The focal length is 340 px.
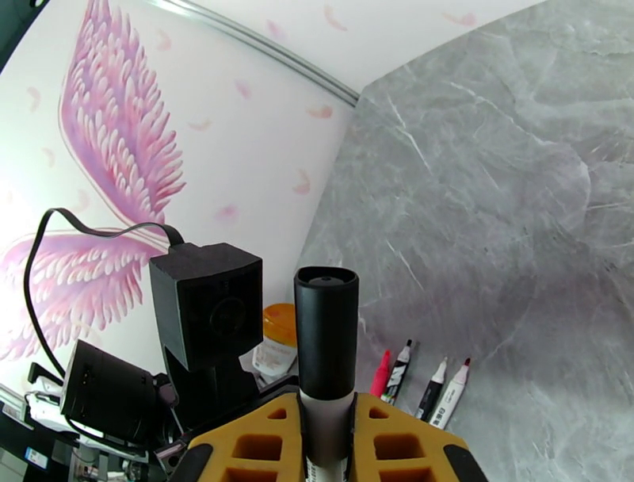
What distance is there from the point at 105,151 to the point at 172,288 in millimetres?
650

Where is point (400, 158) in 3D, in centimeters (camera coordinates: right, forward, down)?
(12.0, 52.5, -13.7)

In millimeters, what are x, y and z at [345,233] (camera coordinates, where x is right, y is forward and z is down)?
(32, 587, -17)

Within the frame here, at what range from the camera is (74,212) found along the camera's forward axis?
1.784 feet

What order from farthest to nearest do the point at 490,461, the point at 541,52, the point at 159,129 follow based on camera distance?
the point at 159,129 → the point at 541,52 → the point at 490,461

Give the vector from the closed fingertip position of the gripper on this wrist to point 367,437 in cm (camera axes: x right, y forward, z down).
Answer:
(0.7, -2.4, -0.5)

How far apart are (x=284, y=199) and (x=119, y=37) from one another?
1.928ft

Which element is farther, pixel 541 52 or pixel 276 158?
pixel 276 158

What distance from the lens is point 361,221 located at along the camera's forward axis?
0.553m

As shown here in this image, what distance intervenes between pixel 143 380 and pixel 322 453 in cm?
15.8

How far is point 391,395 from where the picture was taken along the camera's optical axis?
34.0 cm

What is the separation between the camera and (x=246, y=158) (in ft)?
2.339

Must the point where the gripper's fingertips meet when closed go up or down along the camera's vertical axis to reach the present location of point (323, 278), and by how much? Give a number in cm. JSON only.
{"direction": "up", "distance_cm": 4.1}

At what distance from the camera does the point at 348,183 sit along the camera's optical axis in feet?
2.117

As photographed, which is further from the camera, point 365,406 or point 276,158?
point 276,158

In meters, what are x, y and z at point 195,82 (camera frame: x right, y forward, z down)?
(-0.295, 0.647, -0.361)

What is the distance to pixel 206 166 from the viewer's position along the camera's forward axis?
2.214 feet

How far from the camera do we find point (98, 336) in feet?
1.866

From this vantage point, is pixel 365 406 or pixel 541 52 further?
pixel 541 52

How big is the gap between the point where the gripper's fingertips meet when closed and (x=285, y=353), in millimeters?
452

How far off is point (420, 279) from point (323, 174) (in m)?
0.476

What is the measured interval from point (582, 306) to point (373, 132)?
1.705 ft

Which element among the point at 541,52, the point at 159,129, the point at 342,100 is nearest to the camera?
the point at 541,52

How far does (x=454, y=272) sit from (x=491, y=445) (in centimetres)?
19.3

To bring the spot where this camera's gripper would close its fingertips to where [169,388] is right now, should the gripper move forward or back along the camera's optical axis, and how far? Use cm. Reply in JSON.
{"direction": "forward", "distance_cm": 9.7}

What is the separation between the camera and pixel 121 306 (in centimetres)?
59.8

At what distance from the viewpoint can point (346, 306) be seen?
7.2 cm
